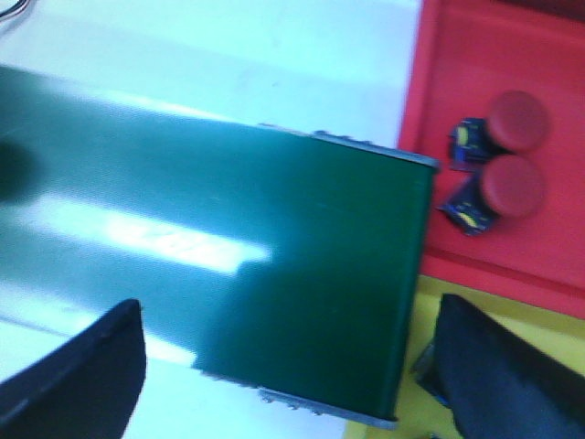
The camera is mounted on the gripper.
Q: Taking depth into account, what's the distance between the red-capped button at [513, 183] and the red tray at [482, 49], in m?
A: approximately 0.148 meters
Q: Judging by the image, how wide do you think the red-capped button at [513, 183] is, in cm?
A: approximately 3.7 centimeters
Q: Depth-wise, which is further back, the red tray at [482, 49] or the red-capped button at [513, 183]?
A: the red tray
